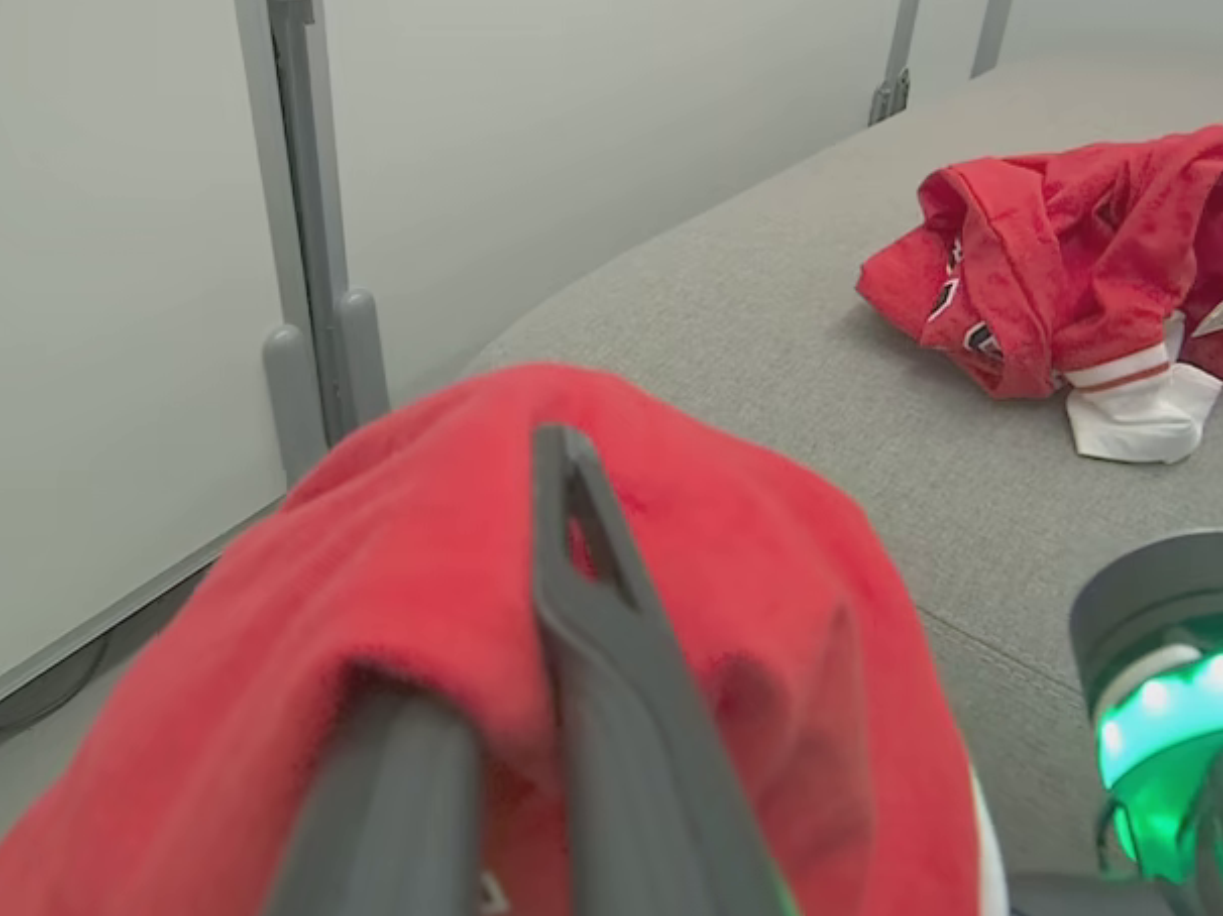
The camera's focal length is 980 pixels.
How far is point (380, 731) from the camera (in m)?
0.071
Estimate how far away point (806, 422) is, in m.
0.494
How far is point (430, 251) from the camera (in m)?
0.918
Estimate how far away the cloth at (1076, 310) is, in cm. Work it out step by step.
Real size ≈ 14.2 cm
Endpoints: (1076, 150), (1076, 440)
Size in pixels = 440 - 150 = 290 px
Distance = focal length * real size / size in pixels = 980 * 14.2 / 290 = 48.0 cm
